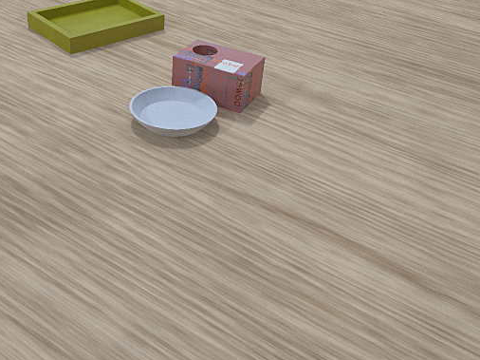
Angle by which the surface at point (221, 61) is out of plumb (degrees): 90
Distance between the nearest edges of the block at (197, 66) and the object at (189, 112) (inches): 0.2
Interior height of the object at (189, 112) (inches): 0.4
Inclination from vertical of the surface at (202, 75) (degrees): 0
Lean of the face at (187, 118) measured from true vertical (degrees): 90
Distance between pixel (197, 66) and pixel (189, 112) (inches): 1.5
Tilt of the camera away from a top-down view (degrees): 54
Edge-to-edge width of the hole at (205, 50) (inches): 0.8
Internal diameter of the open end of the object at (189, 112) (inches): 2.5
